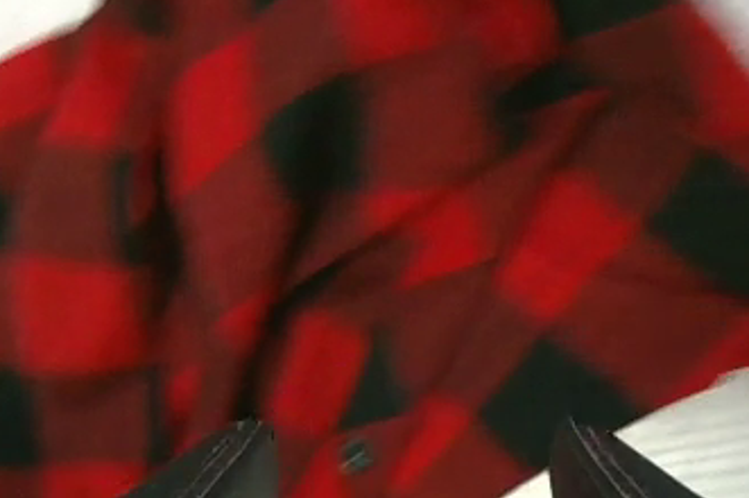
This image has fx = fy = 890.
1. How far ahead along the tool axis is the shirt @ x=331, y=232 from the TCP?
~4.5 in
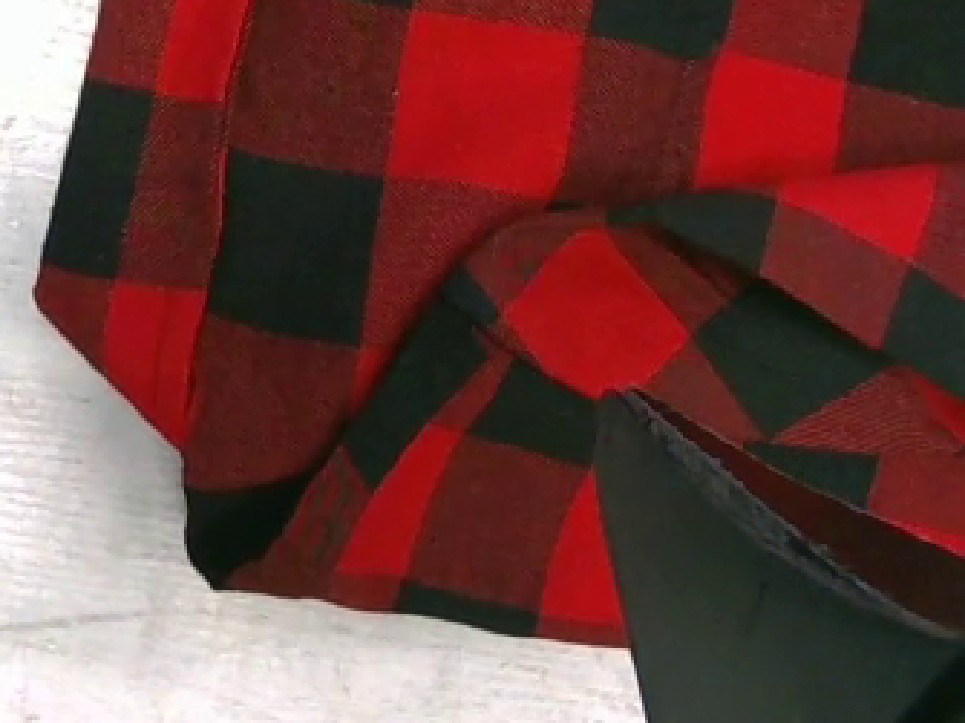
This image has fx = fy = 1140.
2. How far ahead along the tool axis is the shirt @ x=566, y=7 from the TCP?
~5.3 in
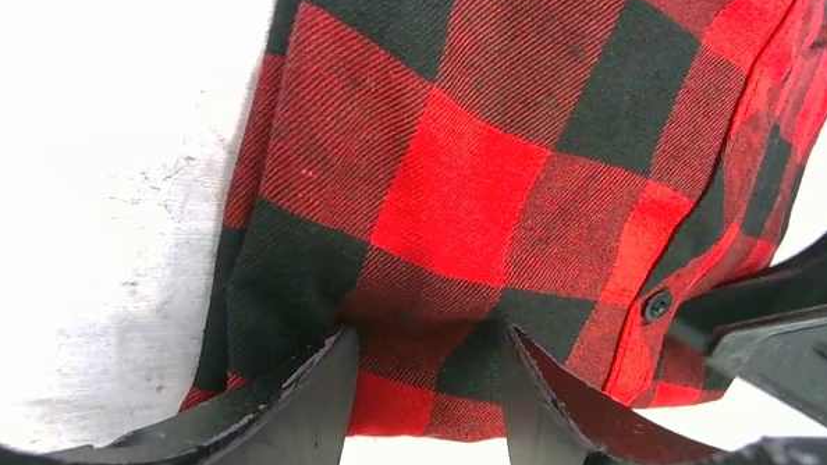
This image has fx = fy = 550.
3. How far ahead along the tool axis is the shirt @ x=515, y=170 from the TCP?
~1.5 in
